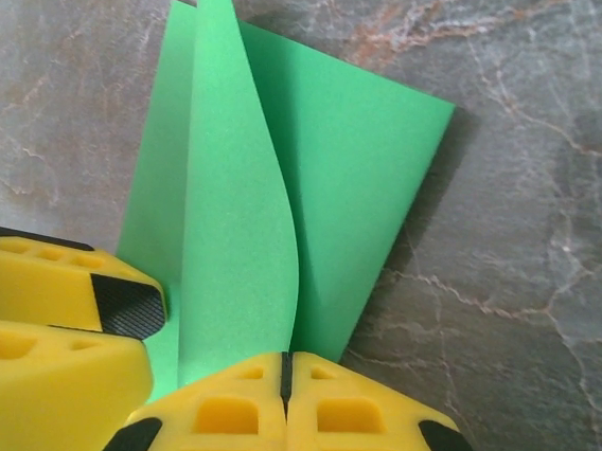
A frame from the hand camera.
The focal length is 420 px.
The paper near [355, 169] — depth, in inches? About 3.3 inches.
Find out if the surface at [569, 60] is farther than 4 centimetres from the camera Yes.
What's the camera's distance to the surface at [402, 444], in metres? 0.059 metres or so.
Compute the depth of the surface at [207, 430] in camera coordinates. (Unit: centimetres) Depth: 7.1 centimetres.
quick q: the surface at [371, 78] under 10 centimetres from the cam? Yes.
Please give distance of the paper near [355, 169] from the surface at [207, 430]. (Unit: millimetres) I'd say 55 millimetres.
